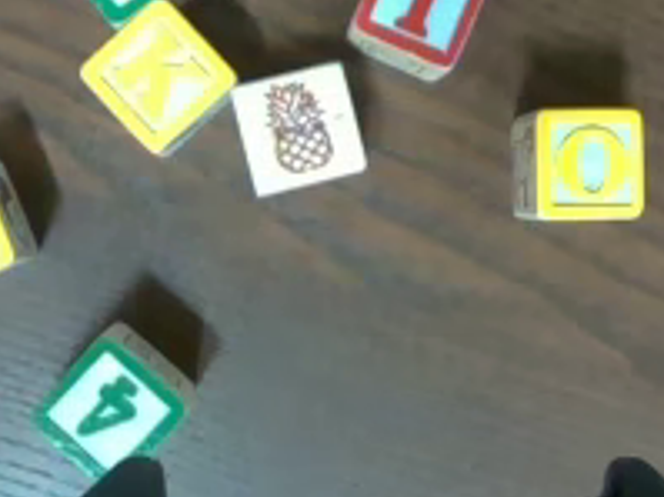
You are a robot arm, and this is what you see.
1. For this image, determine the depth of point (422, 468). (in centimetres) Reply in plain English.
Point (422, 468) is at a depth of 32.2 cm.
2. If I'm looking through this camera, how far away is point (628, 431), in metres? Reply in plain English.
In this image, the depth of point (628, 431) is roughly 0.325 m.
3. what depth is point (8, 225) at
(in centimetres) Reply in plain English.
From where the picture was taken, point (8, 225) is about 29.1 cm away.
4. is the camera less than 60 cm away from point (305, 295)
yes
